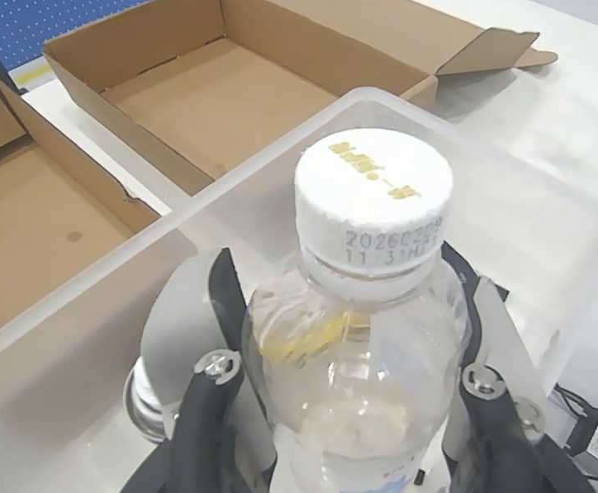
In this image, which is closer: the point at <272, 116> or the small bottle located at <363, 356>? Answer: the small bottle located at <363, 356>
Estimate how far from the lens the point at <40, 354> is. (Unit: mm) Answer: 191 millimeters
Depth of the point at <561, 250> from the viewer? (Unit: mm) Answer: 230 millimeters
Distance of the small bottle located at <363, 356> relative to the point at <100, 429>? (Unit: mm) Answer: 221 millimeters
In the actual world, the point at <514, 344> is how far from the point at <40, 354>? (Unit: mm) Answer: 202 millimeters
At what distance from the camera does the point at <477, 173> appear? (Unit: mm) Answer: 239 millimeters
